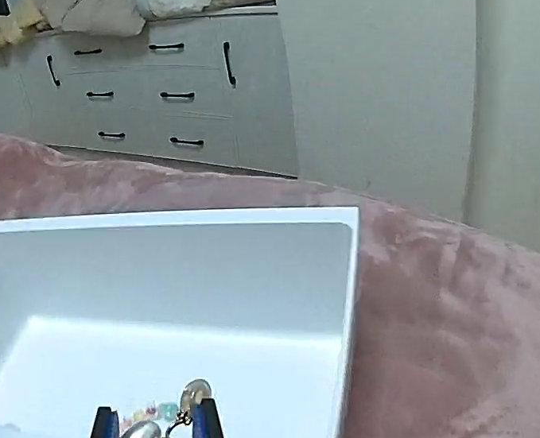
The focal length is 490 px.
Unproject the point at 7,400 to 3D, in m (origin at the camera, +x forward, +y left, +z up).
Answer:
(0.318, 0.200, -0.138)

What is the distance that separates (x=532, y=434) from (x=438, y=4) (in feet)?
2.371

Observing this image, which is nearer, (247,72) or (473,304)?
(473,304)

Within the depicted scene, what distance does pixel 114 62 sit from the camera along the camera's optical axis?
156.9 centimetres

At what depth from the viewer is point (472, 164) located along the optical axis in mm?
957

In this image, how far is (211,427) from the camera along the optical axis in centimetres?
10.2

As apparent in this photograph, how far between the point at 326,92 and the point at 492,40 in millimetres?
360

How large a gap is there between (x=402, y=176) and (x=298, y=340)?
0.720m

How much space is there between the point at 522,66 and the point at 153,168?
28.60 inches

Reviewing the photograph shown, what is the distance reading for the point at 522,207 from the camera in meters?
0.984

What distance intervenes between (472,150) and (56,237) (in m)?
0.829

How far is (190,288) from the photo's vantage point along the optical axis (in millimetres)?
331

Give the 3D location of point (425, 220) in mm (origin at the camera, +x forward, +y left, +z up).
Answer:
(439, -145, 2)

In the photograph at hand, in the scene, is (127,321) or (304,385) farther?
(127,321)

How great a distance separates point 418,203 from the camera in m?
1.001

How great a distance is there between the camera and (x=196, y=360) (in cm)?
33.4

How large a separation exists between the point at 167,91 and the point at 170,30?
219mm

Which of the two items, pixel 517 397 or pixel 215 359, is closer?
pixel 517 397

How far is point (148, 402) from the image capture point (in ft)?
1.010

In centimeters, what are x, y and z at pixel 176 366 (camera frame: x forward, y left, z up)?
(33.1, 6.5, -10.5)

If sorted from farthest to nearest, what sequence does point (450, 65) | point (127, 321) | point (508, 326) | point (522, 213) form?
point (522, 213) → point (450, 65) → point (127, 321) → point (508, 326)

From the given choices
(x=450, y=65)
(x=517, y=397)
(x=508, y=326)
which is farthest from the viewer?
(x=450, y=65)

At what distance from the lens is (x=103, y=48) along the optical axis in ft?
5.087
